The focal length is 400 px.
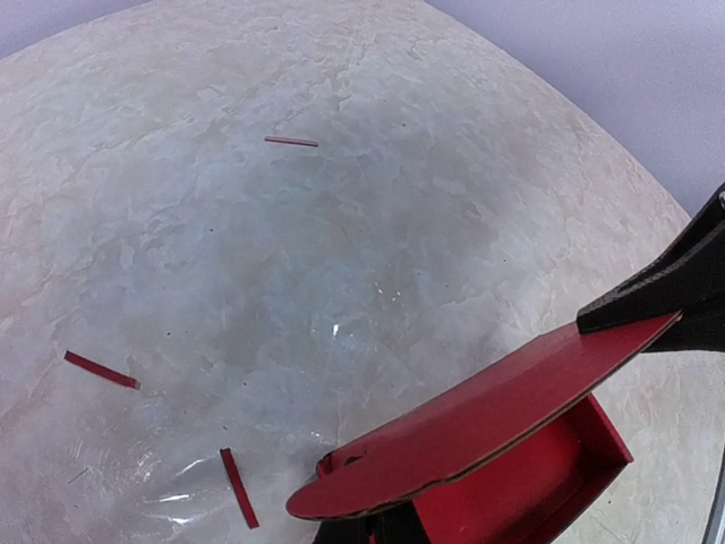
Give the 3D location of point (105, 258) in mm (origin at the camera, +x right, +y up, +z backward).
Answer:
(-131, 7, -175)

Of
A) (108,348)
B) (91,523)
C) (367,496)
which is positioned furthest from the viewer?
(108,348)

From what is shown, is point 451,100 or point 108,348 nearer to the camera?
point 108,348

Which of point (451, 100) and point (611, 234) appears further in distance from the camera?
point (451, 100)

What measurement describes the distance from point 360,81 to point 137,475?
31.8 centimetres

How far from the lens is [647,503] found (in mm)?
182

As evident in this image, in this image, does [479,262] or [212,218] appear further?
[479,262]

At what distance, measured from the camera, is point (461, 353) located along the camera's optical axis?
0.205 metres

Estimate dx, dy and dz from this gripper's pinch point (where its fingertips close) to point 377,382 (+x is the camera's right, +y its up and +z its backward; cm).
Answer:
(0.5, -0.1, -9.0)

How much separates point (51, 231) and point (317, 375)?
16.5cm

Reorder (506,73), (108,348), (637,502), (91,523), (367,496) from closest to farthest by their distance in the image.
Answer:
1. (367,496)
2. (91,523)
3. (108,348)
4. (637,502)
5. (506,73)

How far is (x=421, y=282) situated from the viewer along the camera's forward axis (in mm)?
221

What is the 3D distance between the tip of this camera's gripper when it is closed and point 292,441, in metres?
0.075

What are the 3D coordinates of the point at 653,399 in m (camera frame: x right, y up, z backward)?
(0.208, -0.091, -0.226)

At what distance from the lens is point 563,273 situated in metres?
0.260

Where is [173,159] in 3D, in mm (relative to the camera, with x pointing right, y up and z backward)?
(-115, 69, -218)

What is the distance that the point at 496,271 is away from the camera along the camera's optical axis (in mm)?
241

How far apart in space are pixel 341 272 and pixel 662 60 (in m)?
0.517

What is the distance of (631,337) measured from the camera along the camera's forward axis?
78 millimetres

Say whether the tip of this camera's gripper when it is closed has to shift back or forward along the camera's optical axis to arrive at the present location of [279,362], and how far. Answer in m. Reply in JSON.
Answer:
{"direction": "forward", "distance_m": 0.081}

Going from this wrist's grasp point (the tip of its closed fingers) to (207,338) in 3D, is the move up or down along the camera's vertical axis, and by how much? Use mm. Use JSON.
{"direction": "up", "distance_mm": 21}

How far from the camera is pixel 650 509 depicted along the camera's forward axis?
0.589 feet

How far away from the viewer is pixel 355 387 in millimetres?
180

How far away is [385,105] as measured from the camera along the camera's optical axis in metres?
0.301

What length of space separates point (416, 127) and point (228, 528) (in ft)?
0.945

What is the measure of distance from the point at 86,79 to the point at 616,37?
60.4 cm

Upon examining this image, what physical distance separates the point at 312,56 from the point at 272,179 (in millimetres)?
161
